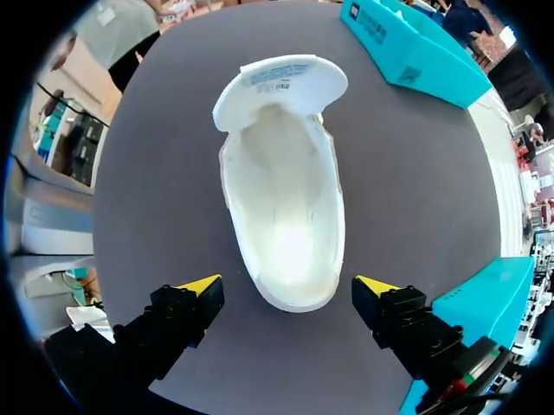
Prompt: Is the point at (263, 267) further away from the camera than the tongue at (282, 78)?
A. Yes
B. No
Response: A

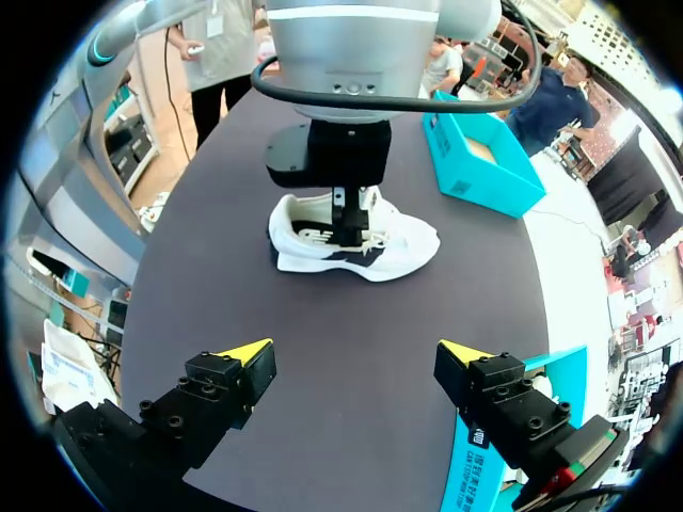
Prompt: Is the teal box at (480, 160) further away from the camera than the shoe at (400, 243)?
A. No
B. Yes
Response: B

